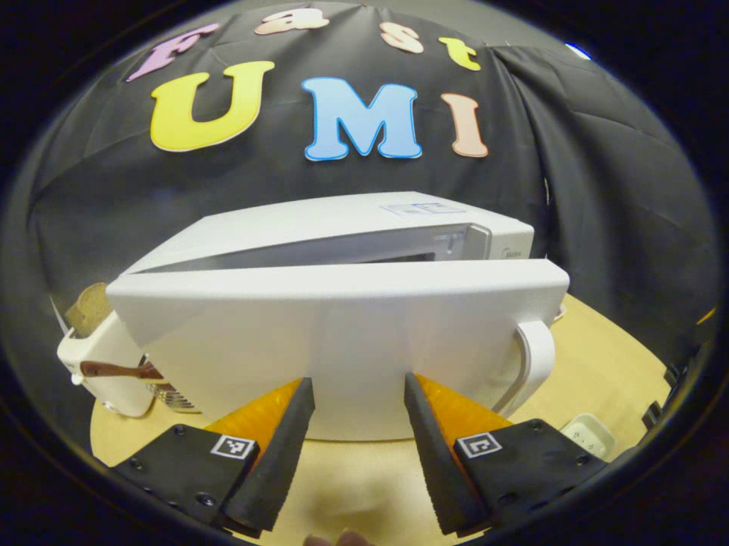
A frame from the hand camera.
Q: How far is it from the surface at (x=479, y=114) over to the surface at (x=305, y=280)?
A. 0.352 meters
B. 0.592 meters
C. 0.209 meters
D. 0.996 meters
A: D
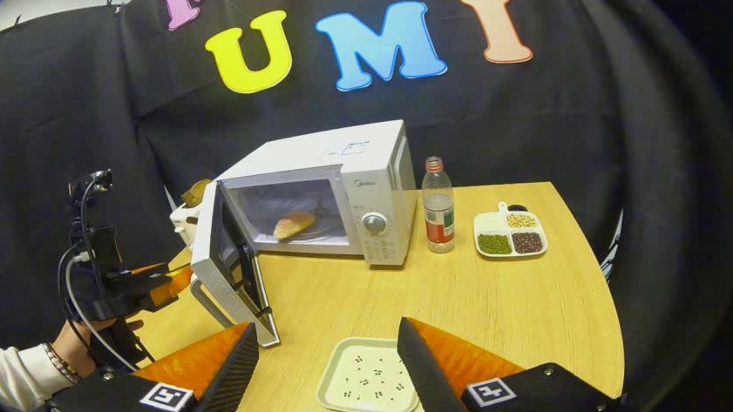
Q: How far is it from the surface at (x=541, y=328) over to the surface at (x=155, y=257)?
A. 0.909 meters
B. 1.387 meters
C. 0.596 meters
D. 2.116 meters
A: B
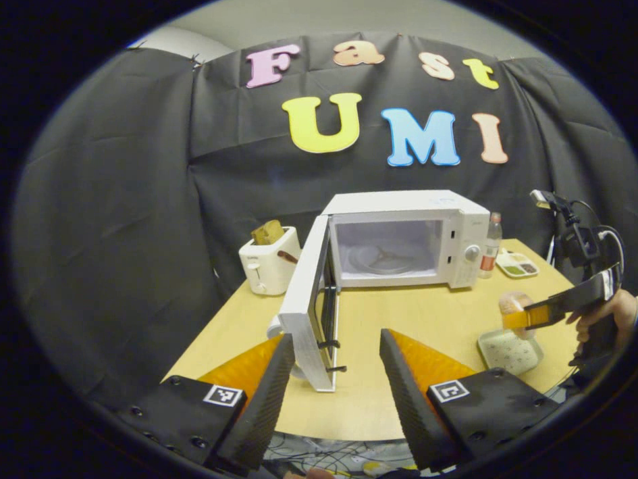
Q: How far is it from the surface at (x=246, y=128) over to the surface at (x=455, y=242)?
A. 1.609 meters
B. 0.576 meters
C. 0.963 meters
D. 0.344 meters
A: C
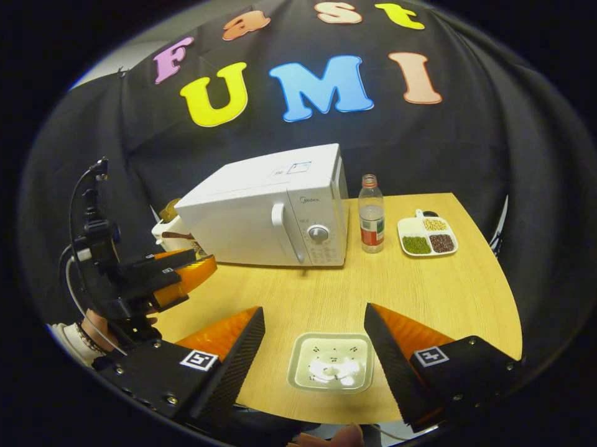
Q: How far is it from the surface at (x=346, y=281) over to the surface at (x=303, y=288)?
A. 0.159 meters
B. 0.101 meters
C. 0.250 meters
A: B
